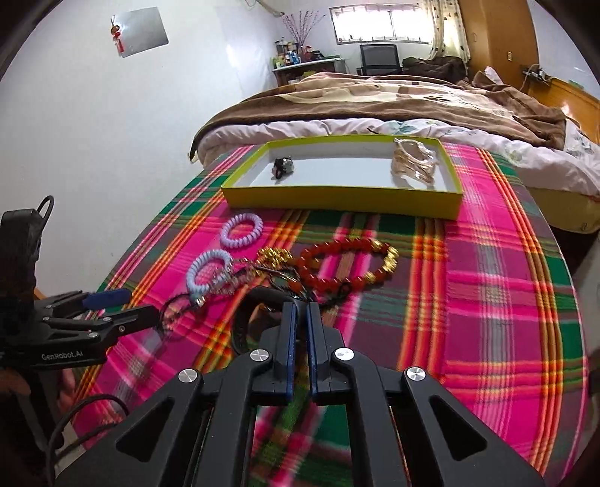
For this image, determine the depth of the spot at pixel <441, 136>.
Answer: Relative to the camera, the spot at pixel <441, 136> sits at a depth of 48.6 cm.
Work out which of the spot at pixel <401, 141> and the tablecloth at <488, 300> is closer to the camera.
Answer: The spot at pixel <401, 141> and the tablecloth at <488, 300> differ in depth, and the closer of them is the tablecloth at <488, 300>.
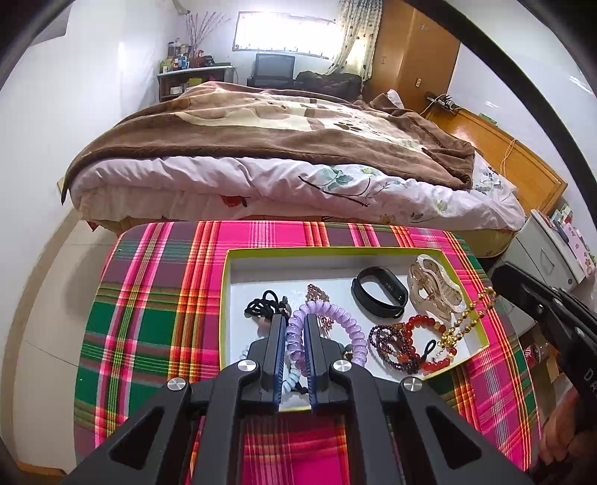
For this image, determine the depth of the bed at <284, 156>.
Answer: Relative to the camera, the bed at <284, 156> sits at a depth of 56.6 cm.
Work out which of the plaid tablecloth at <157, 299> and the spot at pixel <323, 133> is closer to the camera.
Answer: The plaid tablecloth at <157, 299> and the spot at pixel <323, 133> differ in depth, and the closer of them is the plaid tablecloth at <157, 299>.
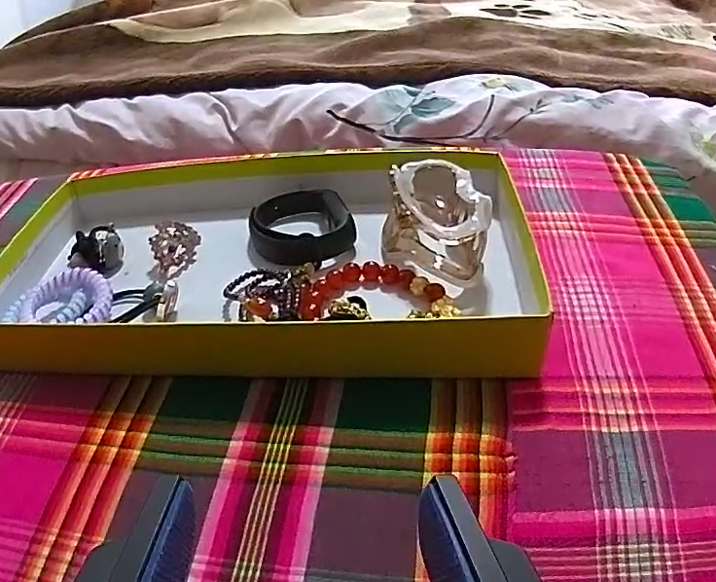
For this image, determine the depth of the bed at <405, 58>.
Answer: Relative to the camera, the bed at <405, 58> sits at a depth of 77.1 cm.
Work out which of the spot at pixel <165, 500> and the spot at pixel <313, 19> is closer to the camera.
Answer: The spot at pixel <165, 500> and the spot at pixel <313, 19> differ in depth, and the closer of them is the spot at pixel <165, 500>.
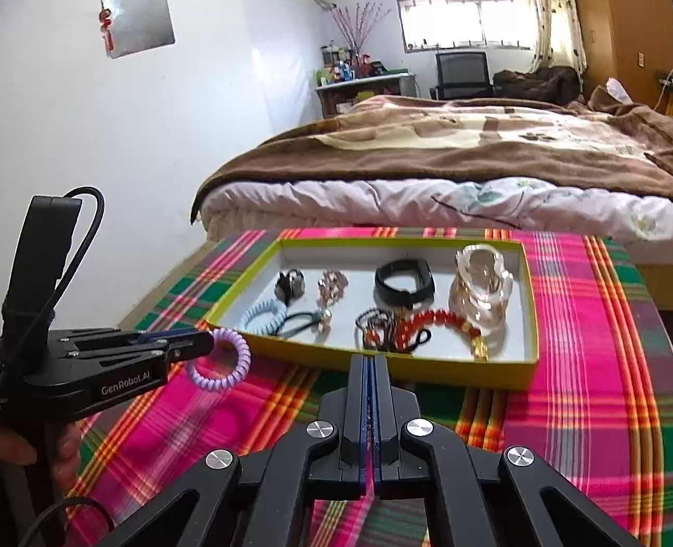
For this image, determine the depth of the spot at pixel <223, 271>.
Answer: Relative to the camera, the spot at pixel <223, 271> sits at a depth of 43.2 cm.
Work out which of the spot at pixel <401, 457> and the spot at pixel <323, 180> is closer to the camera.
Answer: The spot at pixel <401, 457> and the spot at pixel <323, 180> differ in depth, and the closer of them is the spot at pixel <401, 457>.
